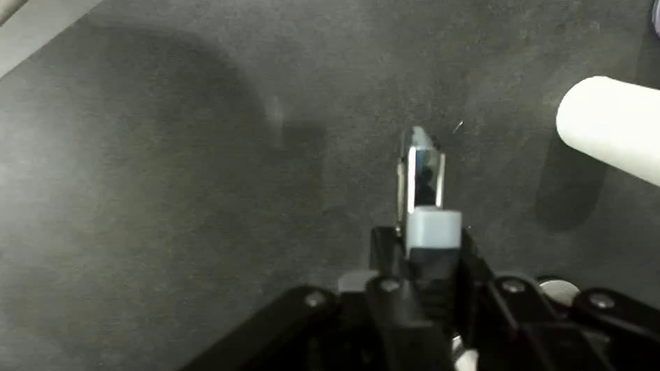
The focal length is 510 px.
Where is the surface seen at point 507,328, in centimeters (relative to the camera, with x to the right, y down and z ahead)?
(3.9, 3.2, 11.2)

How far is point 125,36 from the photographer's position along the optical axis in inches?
11.33

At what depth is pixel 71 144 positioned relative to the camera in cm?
30.0

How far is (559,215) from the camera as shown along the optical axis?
1.292ft

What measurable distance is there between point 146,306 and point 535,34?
31.5 centimetres

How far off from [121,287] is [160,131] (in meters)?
0.109

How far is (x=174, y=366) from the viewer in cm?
36.4

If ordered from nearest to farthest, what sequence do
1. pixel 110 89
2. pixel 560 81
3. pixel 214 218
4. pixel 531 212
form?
pixel 110 89
pixel 214 218
pixel 560 81
pixel 531 212

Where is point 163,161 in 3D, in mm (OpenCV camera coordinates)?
(-101, -15, 315)

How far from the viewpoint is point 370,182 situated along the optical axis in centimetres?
35.0

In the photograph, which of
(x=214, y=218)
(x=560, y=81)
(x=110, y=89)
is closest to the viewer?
(x=110, y=89)

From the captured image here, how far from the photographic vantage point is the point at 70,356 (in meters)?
0.344

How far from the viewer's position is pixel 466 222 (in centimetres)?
37.8

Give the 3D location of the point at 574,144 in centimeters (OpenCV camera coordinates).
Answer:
(16.8, -2.8, 35.4)

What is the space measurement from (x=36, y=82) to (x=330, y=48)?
16.6 centimetres

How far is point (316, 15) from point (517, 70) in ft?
0.460

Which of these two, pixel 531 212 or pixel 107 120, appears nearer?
pixel 107 120

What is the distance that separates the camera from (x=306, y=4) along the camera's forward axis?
30.3 cm

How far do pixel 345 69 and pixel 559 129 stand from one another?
6.32 inches

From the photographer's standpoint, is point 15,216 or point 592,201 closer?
point 15,216

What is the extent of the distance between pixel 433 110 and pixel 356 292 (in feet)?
0.770

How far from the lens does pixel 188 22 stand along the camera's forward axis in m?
0.292

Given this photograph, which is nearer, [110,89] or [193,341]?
[110,89]
